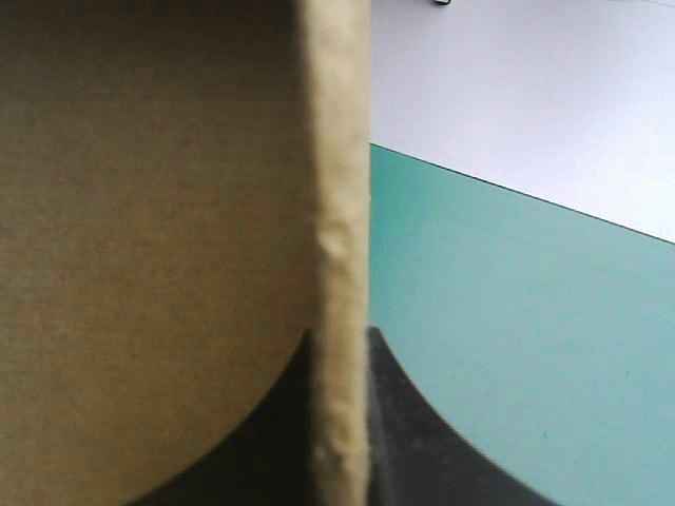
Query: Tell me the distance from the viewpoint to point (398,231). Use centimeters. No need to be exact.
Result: 52
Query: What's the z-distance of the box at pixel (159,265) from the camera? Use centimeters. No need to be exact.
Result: 16
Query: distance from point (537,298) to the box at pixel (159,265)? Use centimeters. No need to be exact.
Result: 39
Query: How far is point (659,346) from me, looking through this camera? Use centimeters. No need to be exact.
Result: 44
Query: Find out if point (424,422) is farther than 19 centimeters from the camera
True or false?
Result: False.
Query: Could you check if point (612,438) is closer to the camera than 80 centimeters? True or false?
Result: True.
